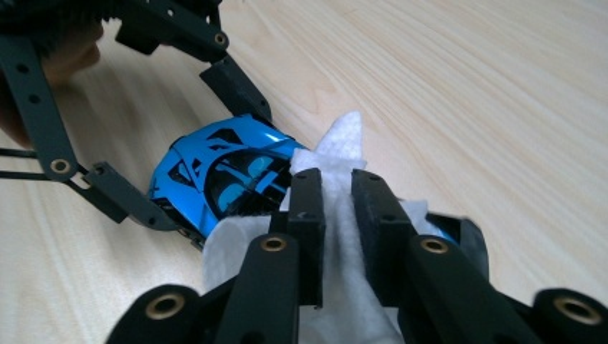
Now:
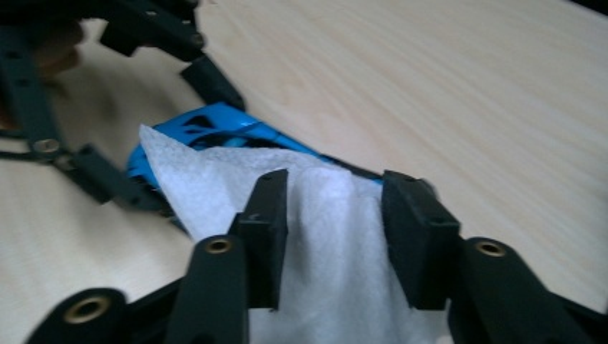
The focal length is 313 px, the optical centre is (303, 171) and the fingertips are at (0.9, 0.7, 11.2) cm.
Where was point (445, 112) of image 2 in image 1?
[491, 122]
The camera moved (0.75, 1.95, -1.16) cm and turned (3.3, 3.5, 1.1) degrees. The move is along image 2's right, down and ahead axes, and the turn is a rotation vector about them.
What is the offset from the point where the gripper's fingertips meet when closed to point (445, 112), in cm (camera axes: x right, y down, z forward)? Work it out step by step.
Match in image 1: (491, 122)
Lens distortion: small
Corrected for the turn = (491, 122) rotated by (-3.3, -3.5, -1.1) degrees = (464, 138)
Shift in y = 138 - 112 = 26 px
Pixels from centre = 138 - 171 = -33 px
Depth = (focal length * move down - pixels from centre * move ahead) / shift = (313 * 1.95 - (-33) * (-1.16)) / 26 = (610.35 - 38.28) / 26 = 572.07 / 26 = 22.0 cm
Right of the camera = (x - centre x) * depth / focal length = (445 - 303) * 22.0 / 313 = 10.0 cm
Down from the camera = (y - centre y) * depth / focal length = (112 - 171) * 22.0 / 313 = -4.1 cm
From the fingertips = (right, down, depth) - fingertips = (10.0, -4.1, 22.0) - (0.9, 0.7, 11.2) = (9.1, -4.8, 10.8) cm
Between the fingers? no
